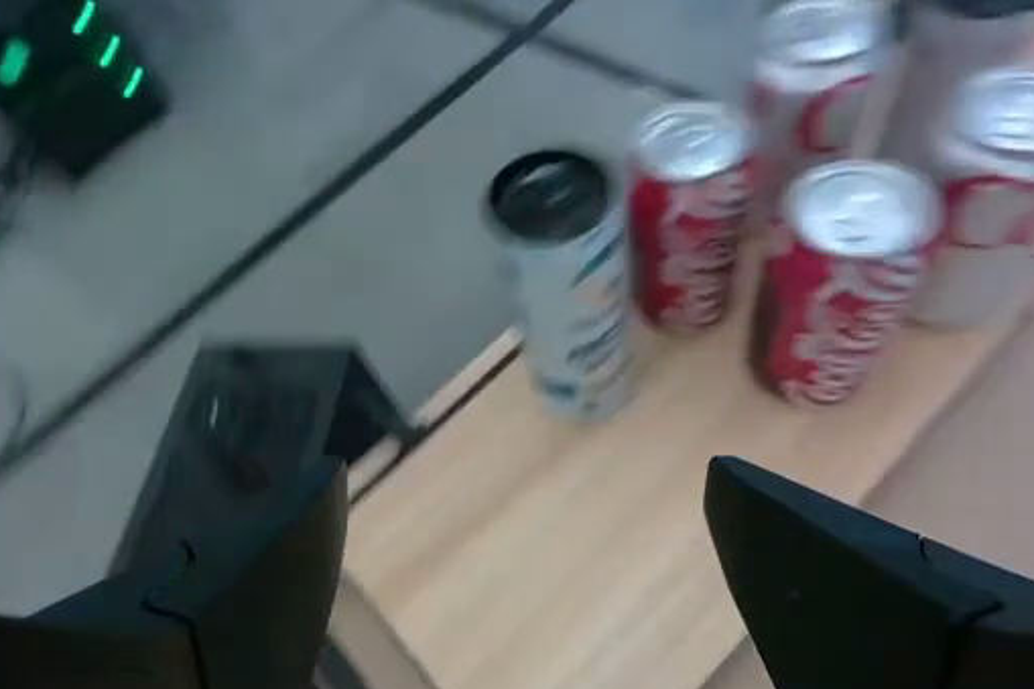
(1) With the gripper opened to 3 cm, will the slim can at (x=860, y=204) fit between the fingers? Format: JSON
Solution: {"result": false}
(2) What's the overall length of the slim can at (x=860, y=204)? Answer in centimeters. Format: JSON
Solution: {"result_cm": 12.5}
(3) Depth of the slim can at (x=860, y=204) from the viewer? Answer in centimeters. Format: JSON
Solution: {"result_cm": 27.5}
